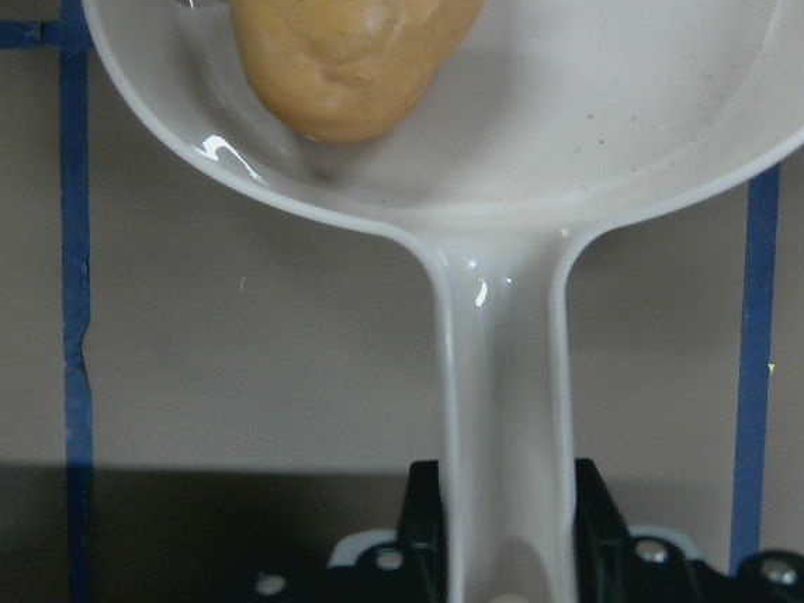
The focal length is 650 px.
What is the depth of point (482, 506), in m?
0.144
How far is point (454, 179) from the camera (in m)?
0.208
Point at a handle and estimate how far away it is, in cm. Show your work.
Position in the image: (508, 465)
Opposite edges: (446, 419), (570, 417)
Size in pixels = sqrt((570 - 446)**2 + (419 - 417)**2) = 124 px
True size ~ 2.8 cm
Distance = focal length * true size / size in pixels = 650 * 2.8 / 124 = 14.7 cm
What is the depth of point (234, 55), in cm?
20.3
